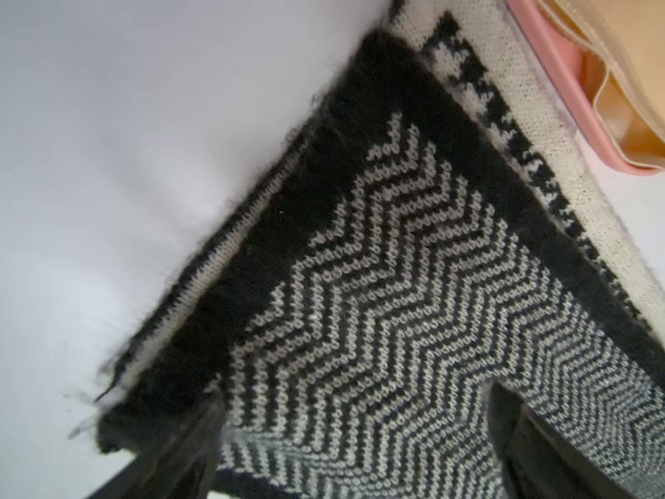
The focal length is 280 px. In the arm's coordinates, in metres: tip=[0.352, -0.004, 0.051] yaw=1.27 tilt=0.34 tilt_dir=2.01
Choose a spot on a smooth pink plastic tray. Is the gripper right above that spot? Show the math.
Smooth pink plastic tray: at (574, 86)
Where the gripper would land: (337, 340)
Error right in the picture ≈ 0.106 m
Error up in the picture ≈ 0.105 m
Picture right, in the arm's axes = (cos(yaw), sin(yaw)) = (cos(1.27), sin(1.27)) = (0.296, 0.955)
Picture up, in the arm's axes = (-sin(yaw), cos(yaw)) = (-0.955, 0.296)
Move = error right × picture right + error up × picture up = 0.106 × (0.296, 0.955) + 0.105 × (-0.955, 0.296) = (-0.069, 0.132) m
New position = tip + move = (0.352, -0.004) + (-0.069, 0.132) = (0.283, 0.128) m
Length of the move = √((-0.069)² + 0.132²) = 0.149 m
Lined up (within 0.02 m)? 0.149 ≥ 0.02, so no
